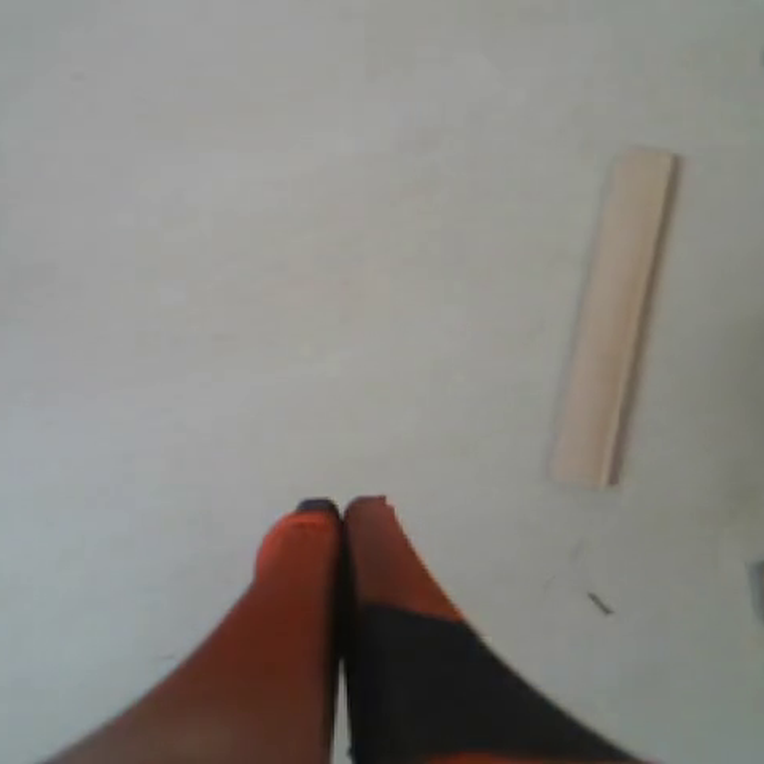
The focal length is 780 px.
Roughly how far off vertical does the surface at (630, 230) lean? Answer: 86 degrees.
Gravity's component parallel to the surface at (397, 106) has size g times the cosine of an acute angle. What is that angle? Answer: 90 degrees.
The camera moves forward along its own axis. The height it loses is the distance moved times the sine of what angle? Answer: 86 degrees.
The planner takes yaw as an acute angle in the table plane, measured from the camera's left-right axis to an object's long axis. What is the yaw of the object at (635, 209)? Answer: 77 degrees.
